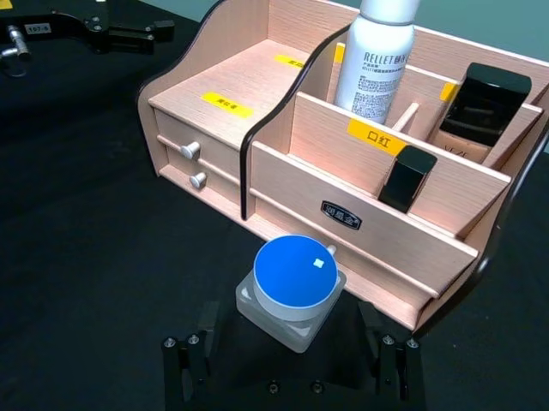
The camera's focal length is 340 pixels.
### I need to know which is nearer the camera, pixel (279, 265) or pixel (93, 248). Tell me briefly.
Pixel (279, 265).

### Give me the range from the camera to pixel (414, 98). Tell me briefly.
About 10.6 inches from the camera.

### Say the depth of the jar at (292, 289). Answer in a sentence.
I'd estimate 8.1 inches.

### camera to pixel (178, 36) distance pls
Tell me briefly.
Depth: 22.3 inches.

### Which of pixel (220, 277) and pixel (129, 146) is at the greater distance from the camera? Tell me briefly.
Pixel (129, 146), I'd say.

